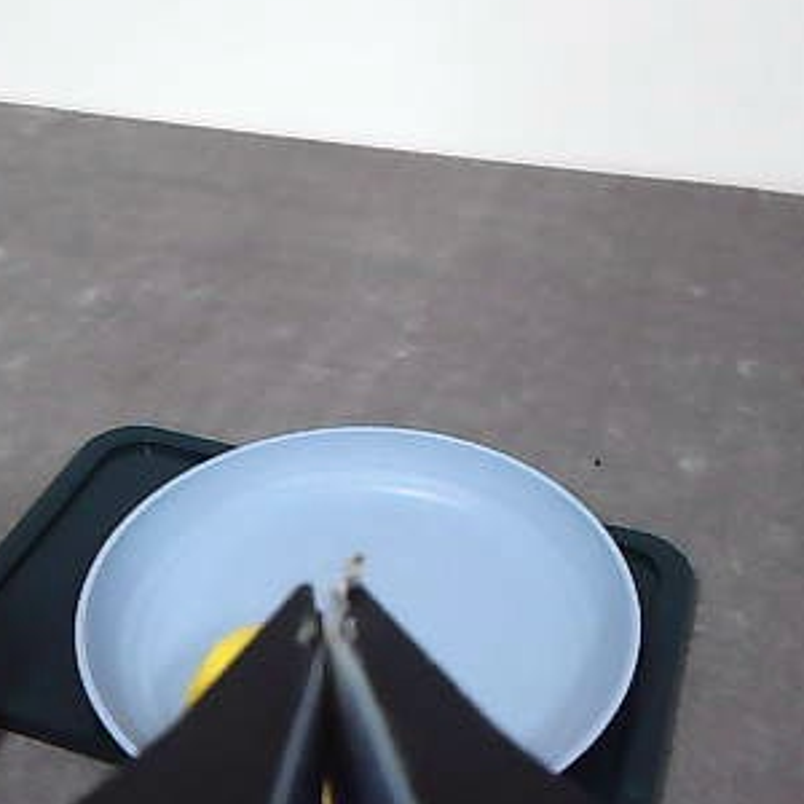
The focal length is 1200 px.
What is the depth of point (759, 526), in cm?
49.7
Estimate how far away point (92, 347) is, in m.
0.624
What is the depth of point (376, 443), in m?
0.507
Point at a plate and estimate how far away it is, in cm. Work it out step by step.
Location: (497, 566)
Endpoints: (85, 585), (637, 603)
Size in pixels = √((637 − 85)² + (603 − 585)²) = 552 px
Physical size ≈ 19.7 cm
Depth = focal length × physical size ÷ size in pixels = 1200 × 19.7 ÷ 552 = 42.8 cm
